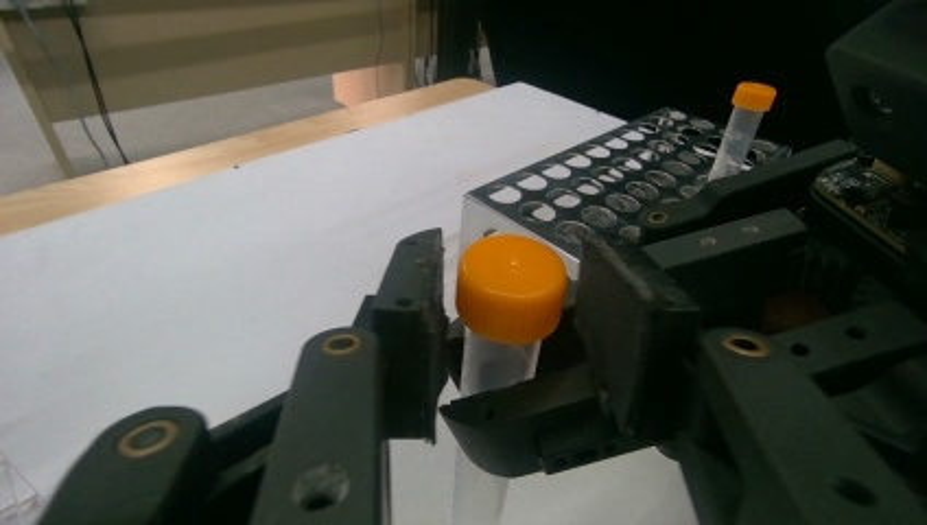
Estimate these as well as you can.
Width-wise, the orange cap at (512, 270) comes in at 2 cm.
